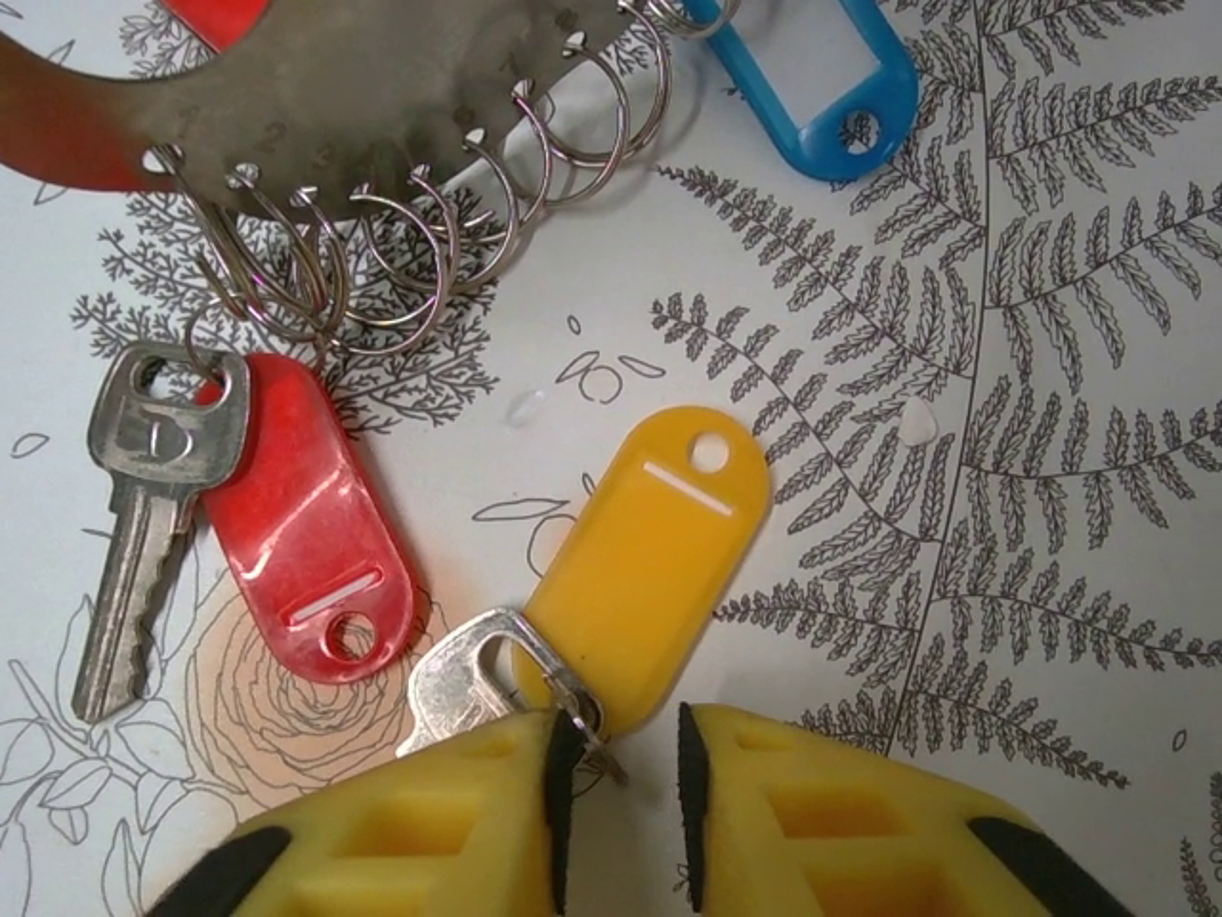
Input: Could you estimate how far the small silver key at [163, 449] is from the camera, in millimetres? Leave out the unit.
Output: 105
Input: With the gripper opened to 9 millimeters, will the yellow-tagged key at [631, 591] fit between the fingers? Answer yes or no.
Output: no
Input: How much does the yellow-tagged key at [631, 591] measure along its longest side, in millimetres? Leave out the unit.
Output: 42
